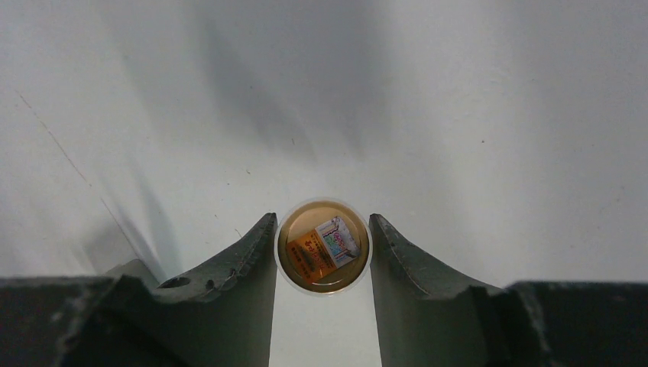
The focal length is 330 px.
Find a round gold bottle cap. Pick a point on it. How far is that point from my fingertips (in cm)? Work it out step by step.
Where the fingertips would meet: pixel (325, 222), depth ≈ 14.9 cm
Round gold bottle cap: pixel (318, 210), depth ≈ 12.9 cm
Ahead = object depth − fingertip depth = 12.9 − 14.9 = -2.0 cm
Right of the fingertips ≈ -0.3 cm
Down from the fingertips ≈ -0.7 cm
Distance = √(ahead² + right² + down²) = √((-2.0)² + (-0.3)² + (-0.7)²) = 2.1 cm
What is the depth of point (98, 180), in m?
0.192
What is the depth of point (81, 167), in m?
0.191
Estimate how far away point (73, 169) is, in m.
0.192
